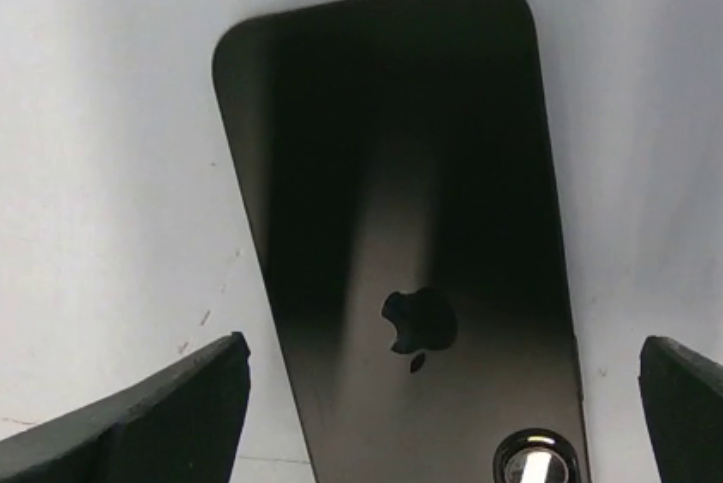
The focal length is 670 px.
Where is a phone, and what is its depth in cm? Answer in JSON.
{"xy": [385, 121], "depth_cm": 14.8}
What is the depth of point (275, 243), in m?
0.16
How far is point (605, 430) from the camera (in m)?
0.17
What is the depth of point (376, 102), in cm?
14.7
